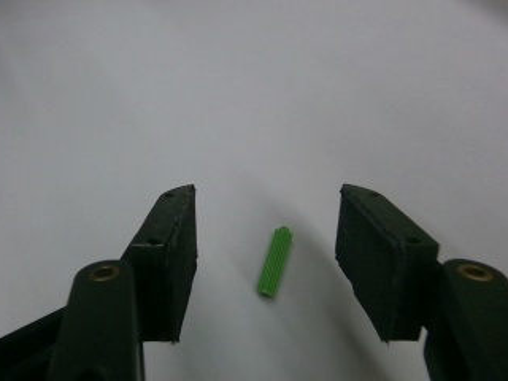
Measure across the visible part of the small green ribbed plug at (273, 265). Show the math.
Actual size ≈ 2.6 cm
Opposite edges: (264, 296), (286, 227)
Size in pixels = √((286 - 264)² + (296 - 227)²) = 72 px
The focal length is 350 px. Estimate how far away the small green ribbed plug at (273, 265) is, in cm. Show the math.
Depth = focal length × actual size / size in pixels = 350 × 2.6 / 72 = 12.6 cm
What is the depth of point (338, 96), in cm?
15.4
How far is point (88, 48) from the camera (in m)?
0.188
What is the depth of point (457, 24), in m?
0.165
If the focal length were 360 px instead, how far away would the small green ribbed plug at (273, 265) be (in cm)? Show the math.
Depth = focal length × actual size / size in pixels = 360 × 2.6 / 72 = 13.0 cm
